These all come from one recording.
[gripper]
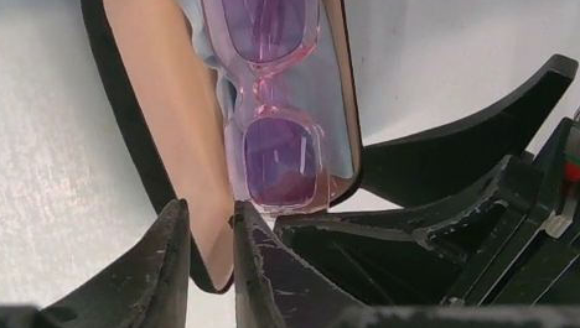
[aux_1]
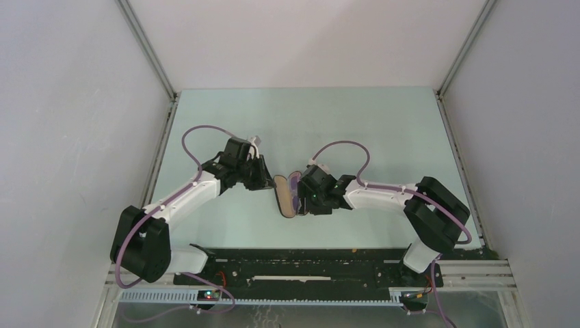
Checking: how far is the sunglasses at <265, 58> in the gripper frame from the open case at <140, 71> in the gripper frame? The distance is about 50 mm.
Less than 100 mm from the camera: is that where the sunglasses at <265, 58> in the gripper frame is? Nope.
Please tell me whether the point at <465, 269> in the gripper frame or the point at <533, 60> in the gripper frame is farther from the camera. That's the point at <533, 60> in the gripper frame.
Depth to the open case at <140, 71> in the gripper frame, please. 205 mm from the camera.
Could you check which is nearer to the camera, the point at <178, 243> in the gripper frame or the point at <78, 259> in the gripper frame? The point at <178, 243> in the gripper frame is closest.
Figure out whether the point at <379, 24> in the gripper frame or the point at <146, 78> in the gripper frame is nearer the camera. The point at <146, 78> in the gripper frame is nearer.
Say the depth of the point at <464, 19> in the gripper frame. Estimated at 351 mm.
